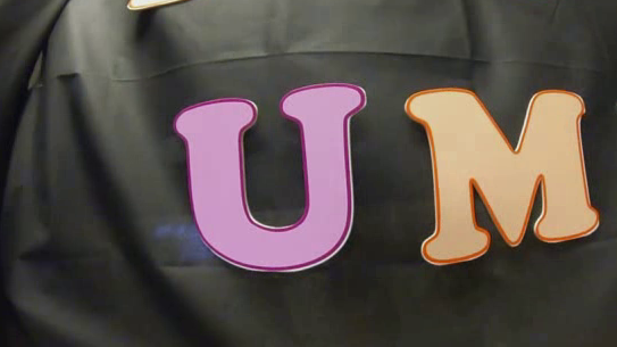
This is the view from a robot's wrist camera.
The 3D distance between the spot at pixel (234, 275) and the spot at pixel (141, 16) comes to 0.62 m.
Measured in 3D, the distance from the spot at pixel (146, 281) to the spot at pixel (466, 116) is 0.63 m.
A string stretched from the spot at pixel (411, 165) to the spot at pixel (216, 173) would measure 0.31 m.
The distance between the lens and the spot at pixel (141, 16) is 0.65 m.
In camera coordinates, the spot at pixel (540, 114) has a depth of 0.52 m.
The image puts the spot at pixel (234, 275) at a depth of 0.56 m.
